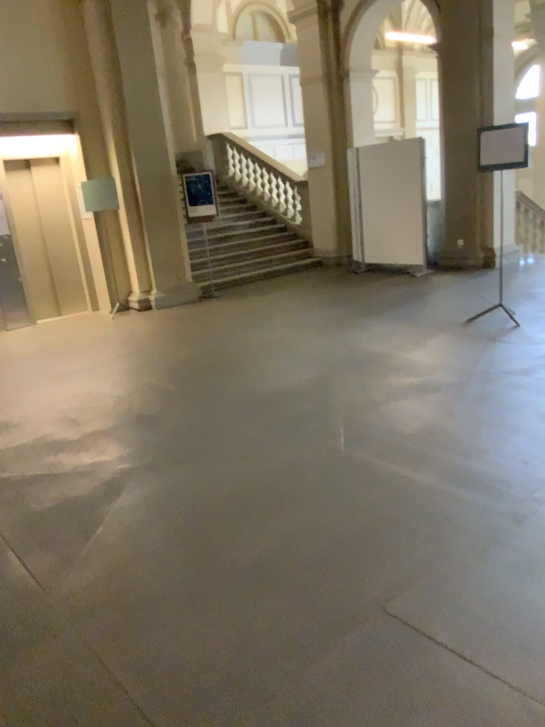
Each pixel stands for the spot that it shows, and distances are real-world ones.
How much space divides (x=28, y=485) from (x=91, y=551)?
0.94 m

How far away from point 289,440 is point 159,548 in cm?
121

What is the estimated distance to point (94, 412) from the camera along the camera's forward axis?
4551 mm

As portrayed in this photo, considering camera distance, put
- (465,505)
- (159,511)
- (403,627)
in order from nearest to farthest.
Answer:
(403,627), (465,505), (159,511)

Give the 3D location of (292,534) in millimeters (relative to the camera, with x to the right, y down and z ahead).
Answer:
(96, 807, 2693)

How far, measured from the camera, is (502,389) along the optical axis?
160 inches

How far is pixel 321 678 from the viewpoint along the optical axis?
74.4 inches

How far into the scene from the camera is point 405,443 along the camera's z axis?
346 centimetres

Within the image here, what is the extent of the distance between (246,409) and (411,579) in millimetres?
2130

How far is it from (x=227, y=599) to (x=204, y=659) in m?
0.30

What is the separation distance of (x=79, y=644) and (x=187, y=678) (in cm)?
47

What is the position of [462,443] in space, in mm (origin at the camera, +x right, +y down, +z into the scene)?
(1087, 497, 3379)

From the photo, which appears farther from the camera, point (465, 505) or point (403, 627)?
point (465, 505)

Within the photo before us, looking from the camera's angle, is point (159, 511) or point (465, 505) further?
point (159, 511)

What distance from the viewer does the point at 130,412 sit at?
176 inches

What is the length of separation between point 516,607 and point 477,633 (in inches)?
8.3

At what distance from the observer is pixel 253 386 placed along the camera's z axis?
470cm

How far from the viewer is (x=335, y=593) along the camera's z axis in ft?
7.48

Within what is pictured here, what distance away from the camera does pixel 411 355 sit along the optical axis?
4992 millimetres

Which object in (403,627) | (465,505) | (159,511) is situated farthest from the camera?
(159,511)

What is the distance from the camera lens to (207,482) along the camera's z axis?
3.24 meters

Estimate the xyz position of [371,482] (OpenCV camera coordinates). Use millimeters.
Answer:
(518, 655, 3066)
